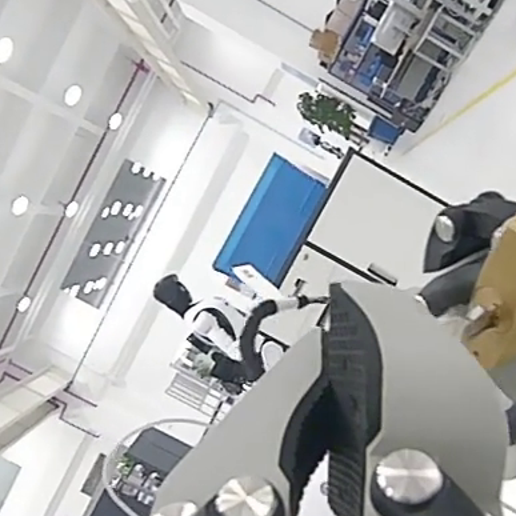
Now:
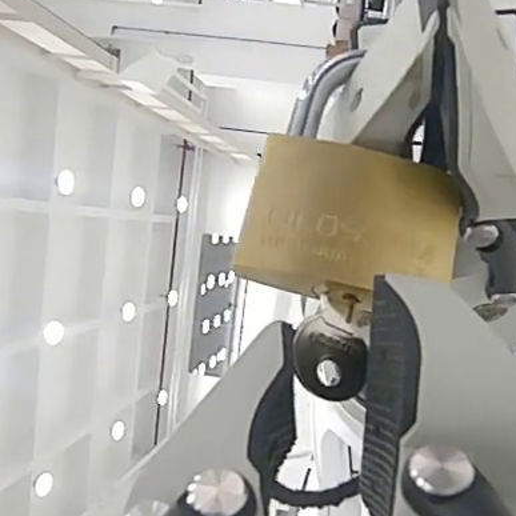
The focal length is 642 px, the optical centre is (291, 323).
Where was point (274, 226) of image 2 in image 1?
moved
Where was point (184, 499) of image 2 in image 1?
moved
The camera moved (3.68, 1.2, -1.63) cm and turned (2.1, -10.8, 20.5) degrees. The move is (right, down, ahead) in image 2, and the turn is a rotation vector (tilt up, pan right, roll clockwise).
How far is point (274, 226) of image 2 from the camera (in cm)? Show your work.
Match in image 1: it moved, so can't triangulate
Depth ≈ 18.0 cm
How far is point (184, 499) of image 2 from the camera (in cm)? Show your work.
Match in image 1: it moved, so can't triangulate
Depth ≈ 10.1 cm
